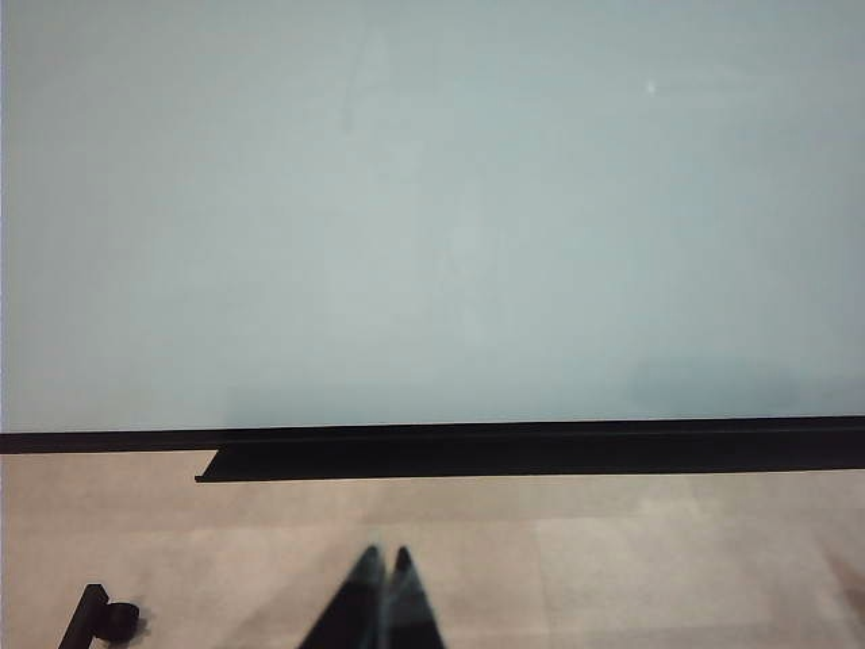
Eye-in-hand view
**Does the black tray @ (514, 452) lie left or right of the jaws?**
Should be right.

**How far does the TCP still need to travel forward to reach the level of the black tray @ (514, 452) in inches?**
I'd say 10.4 inches.

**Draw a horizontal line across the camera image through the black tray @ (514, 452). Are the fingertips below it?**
Yes.

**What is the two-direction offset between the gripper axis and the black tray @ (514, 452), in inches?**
Move 2.2 inches to the right and 7.9 inches down.

